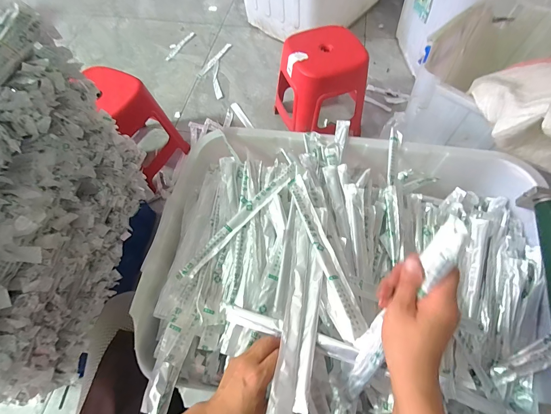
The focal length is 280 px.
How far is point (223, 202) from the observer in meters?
0.50

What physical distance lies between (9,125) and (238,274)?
42.0 cm

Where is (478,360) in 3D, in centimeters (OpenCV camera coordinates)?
(34.7, 26.1, 47.3)

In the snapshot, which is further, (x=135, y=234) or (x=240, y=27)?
(x=240, y=27)

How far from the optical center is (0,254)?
43.6 cm

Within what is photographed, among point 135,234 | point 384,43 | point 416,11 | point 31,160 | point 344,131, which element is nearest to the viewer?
point 31,160

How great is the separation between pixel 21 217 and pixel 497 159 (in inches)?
34.01

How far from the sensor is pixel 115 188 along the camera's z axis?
2.125ft

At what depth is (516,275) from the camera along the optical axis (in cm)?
49.6

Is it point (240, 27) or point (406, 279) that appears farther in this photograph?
point (240, 27)

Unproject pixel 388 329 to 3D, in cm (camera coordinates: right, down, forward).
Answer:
(10.3, 11.2, 25.3)

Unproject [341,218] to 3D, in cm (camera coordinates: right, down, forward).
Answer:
(11.7, 2.1, 49.3)

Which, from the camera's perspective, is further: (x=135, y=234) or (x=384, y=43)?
(x=384, y=43)

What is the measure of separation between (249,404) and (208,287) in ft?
0.58

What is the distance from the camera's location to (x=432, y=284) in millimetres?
250

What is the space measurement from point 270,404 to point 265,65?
141.0 cm

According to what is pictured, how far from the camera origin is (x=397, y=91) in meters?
1.22

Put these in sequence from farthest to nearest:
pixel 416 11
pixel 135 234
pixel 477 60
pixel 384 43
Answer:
1. pixel 384 43
2. pixel 416 11
3. pixel 477 60
4. pixel 135 234

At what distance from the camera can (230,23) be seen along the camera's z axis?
1.50 meters

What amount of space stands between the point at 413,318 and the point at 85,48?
180.3cm

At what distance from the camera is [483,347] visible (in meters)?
0.47

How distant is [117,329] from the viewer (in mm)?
437

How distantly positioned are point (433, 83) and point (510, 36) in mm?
451
